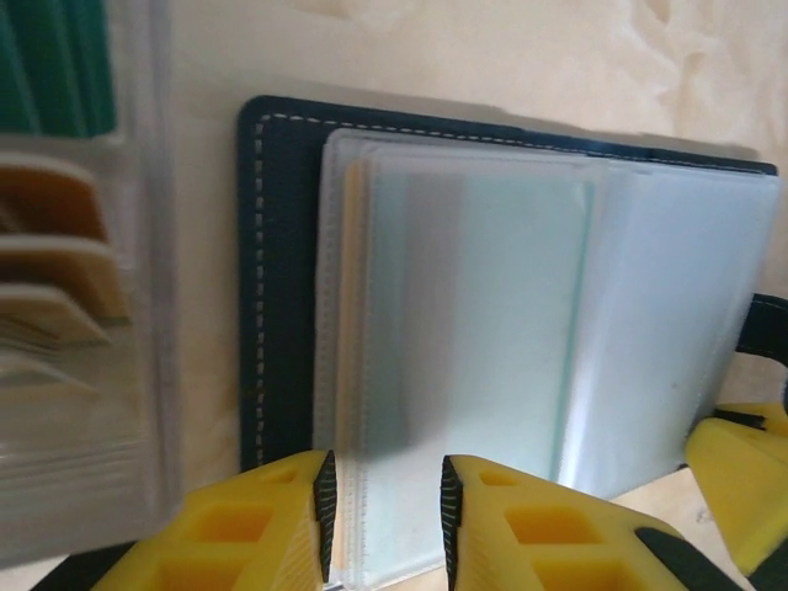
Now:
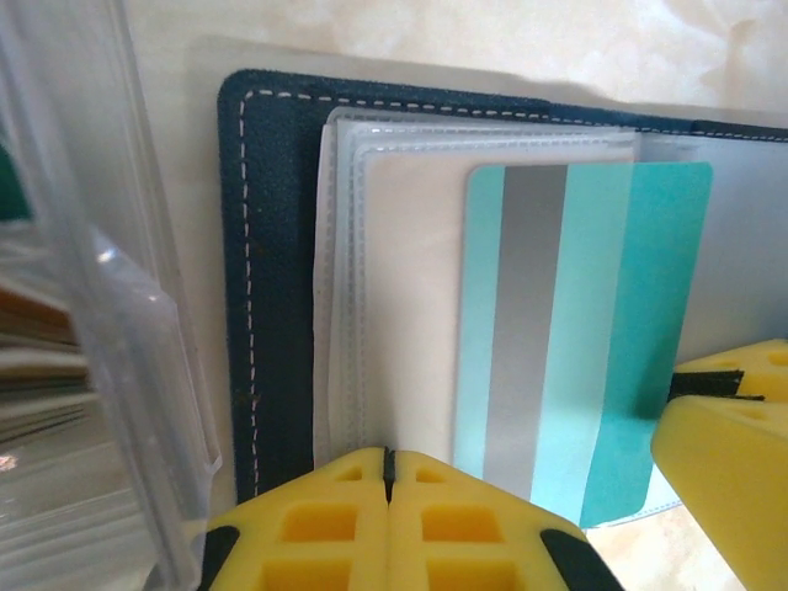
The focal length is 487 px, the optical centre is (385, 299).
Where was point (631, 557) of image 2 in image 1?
hidden
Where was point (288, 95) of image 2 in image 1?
moved
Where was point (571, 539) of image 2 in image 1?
on the gripper
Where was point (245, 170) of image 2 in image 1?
moved
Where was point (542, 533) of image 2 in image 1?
on the gripper
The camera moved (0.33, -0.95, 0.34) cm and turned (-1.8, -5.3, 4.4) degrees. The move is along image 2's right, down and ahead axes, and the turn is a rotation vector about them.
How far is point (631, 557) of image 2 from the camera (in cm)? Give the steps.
In image 1: hidden, so can't triangulate
Depth by eye ≈ 14.5 cm
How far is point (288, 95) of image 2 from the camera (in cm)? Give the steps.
In image 1: it moved, so can't triangulate
Depth by eye ≈ 7.3 cm
